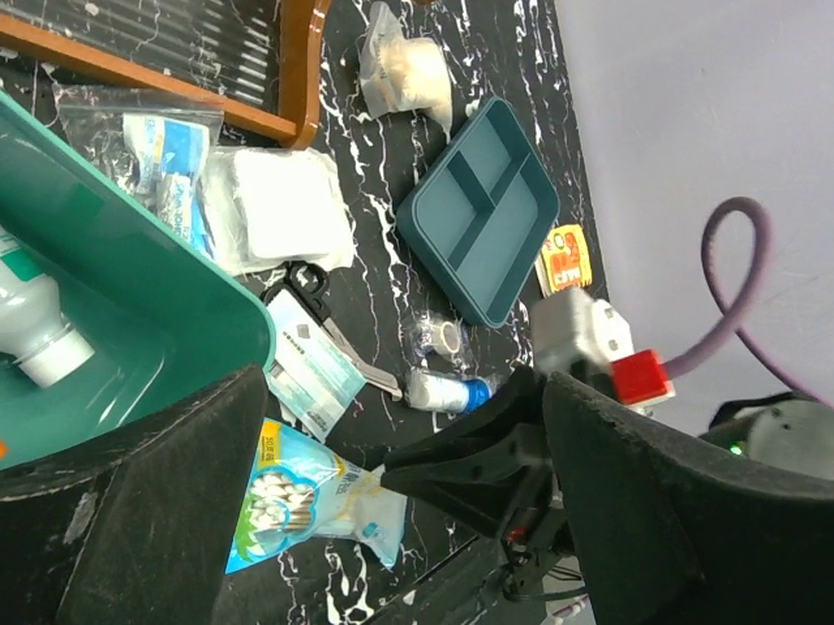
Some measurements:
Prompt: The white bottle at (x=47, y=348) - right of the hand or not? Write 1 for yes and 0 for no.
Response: 0

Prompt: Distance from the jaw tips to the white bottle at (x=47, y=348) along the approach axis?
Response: 58 mm.

